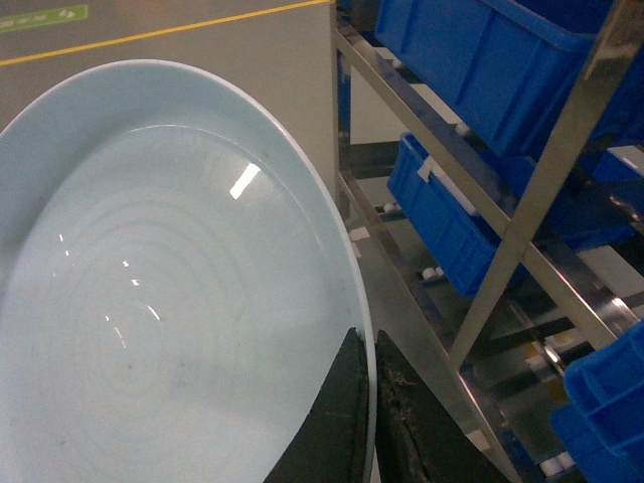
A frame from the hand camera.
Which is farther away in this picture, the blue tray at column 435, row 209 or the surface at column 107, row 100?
blue tray at column 435, row 209

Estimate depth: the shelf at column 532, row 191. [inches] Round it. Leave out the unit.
18

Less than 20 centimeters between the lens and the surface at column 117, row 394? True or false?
true

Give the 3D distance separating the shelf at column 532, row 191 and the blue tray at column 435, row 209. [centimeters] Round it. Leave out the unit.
49

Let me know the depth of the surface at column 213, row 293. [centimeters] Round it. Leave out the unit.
13

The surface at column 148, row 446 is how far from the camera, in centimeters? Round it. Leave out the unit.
13

